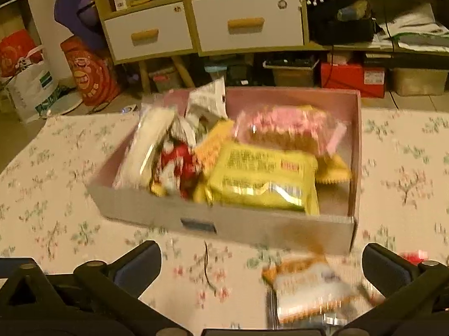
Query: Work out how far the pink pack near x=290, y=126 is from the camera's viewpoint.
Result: 25.9 centimeters
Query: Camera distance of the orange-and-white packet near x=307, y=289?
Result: 17.8 centimeters
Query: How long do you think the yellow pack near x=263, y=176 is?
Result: 8.4 centimeters
